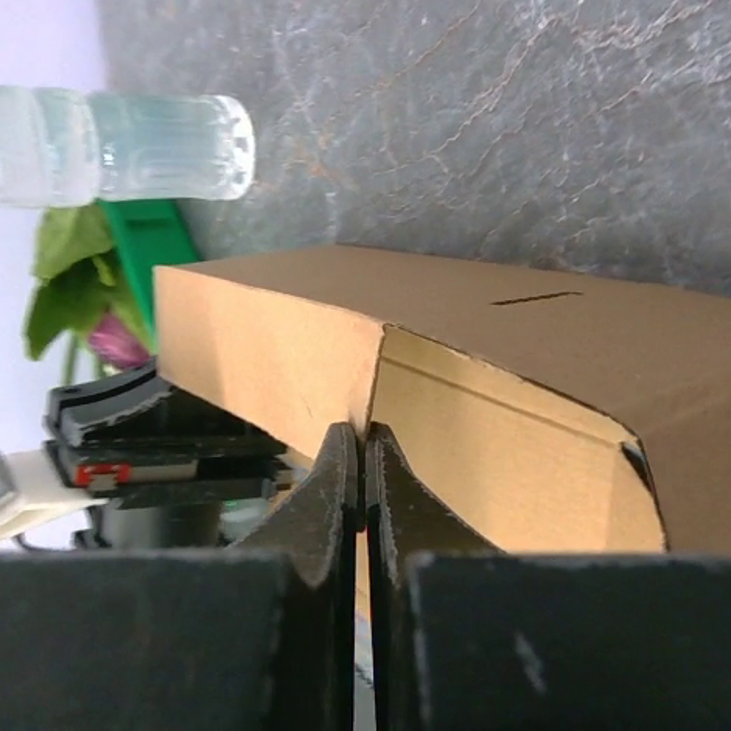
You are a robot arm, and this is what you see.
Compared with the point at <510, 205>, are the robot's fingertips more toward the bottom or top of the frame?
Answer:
Bottom.
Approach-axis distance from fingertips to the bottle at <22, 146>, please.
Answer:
198 mm.
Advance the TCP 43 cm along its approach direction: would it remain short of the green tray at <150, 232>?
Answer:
No.
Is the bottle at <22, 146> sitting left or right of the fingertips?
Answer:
Left.
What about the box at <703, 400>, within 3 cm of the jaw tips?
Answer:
No.
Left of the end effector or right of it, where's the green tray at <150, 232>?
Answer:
Left.
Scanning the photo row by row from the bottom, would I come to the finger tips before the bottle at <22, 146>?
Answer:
Yes.
